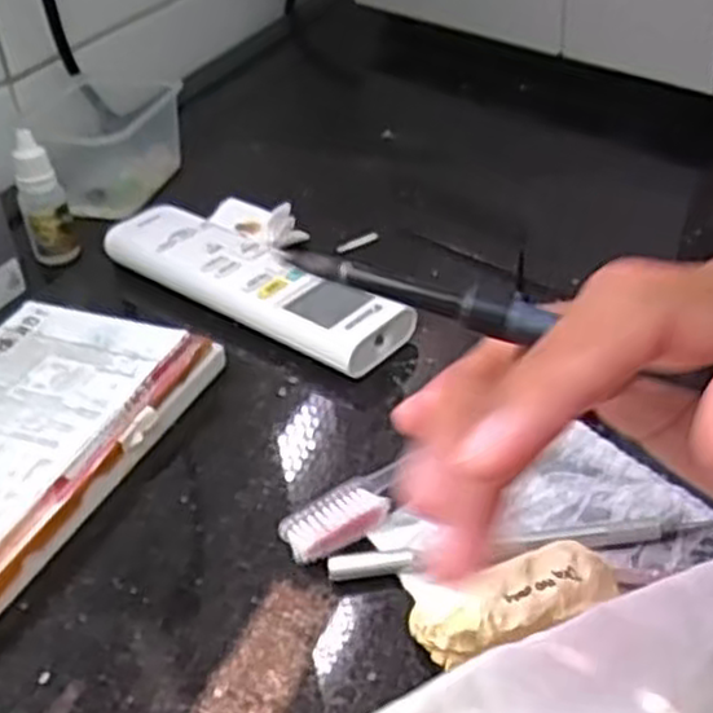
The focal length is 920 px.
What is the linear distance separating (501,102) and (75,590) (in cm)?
55.0

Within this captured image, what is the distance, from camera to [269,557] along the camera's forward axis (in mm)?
328

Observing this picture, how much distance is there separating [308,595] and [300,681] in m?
0.03

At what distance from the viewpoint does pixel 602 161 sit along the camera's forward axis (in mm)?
674

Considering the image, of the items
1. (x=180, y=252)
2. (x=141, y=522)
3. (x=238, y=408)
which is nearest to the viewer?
(x=141, y=522)

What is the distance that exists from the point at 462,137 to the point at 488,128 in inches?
1.05

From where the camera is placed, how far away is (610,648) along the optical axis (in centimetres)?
24.3

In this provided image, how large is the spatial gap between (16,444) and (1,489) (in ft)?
0.08

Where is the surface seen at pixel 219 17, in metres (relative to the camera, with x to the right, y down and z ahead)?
(-0.133, -0.335, 0.917)

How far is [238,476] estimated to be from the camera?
1.187 ft

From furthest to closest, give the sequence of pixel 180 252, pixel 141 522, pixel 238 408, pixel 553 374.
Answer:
pixel 180 252 → pixel 238 408 → pixel 141 522 → pixel 553 374

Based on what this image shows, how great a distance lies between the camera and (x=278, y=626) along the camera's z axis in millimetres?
305

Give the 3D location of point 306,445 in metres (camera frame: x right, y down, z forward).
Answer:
(-0.019, 0.036, 0.371)

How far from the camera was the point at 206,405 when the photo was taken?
1.323 feet

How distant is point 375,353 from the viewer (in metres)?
0.41

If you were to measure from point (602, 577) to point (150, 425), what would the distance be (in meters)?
0.19

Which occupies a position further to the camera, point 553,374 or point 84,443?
point 84,443

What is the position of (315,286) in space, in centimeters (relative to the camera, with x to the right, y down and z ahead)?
(-1.8, -3.2, 42.6)

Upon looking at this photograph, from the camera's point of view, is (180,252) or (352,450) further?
(180,252)

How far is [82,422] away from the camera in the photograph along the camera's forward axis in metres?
0.36

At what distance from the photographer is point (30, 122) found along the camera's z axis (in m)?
0.63

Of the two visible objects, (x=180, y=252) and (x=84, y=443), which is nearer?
(x=84, y=443)

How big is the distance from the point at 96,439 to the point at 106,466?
11mm
